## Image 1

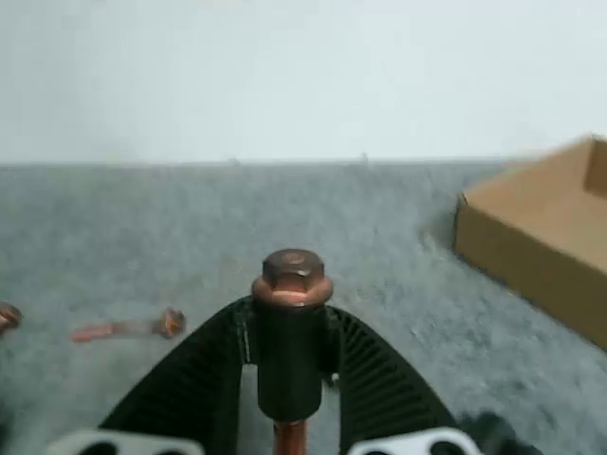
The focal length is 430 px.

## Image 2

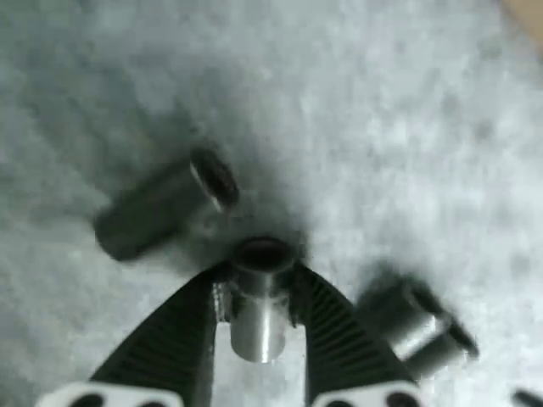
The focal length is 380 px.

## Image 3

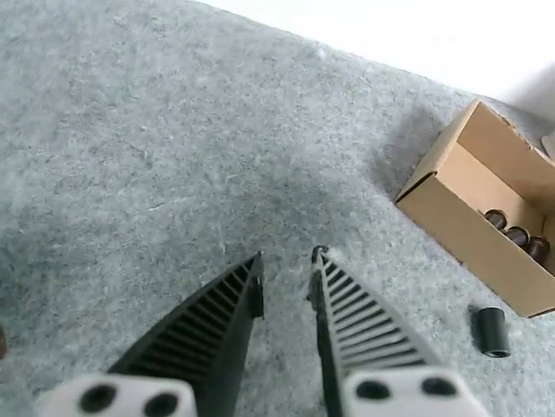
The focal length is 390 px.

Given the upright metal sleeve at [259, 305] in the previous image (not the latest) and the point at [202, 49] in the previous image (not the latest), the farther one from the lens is the upright metal sleeve at [259, 305] in the previous image (not the latest).
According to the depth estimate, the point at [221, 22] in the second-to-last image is 8.0cm from the camera.
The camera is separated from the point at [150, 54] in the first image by 44.3cm.
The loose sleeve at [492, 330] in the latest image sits 29.9cm from the camera.
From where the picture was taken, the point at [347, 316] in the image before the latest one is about 9.9cm away.
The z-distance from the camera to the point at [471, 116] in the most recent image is 41.5cm.
